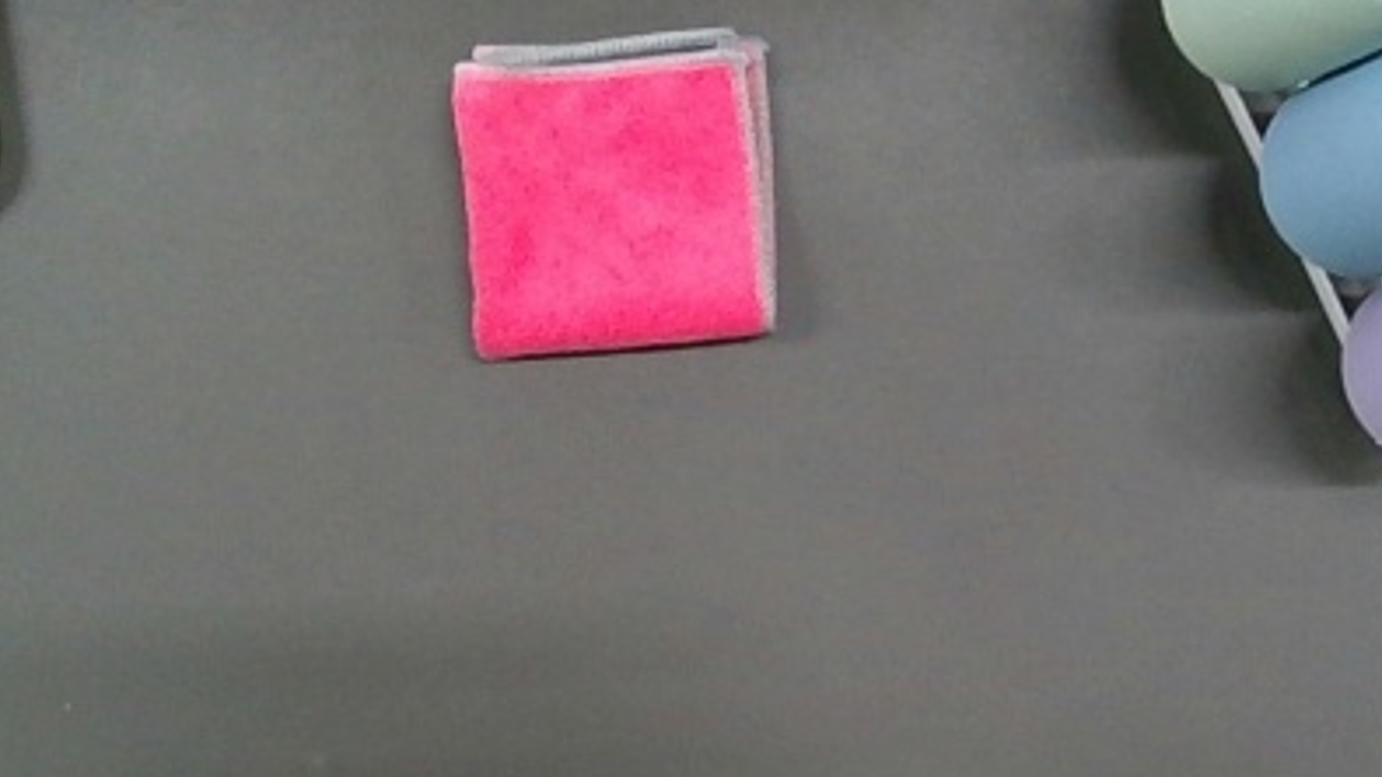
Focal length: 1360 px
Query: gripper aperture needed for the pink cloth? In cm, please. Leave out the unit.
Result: 12.0
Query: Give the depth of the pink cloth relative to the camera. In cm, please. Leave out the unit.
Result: 53.9
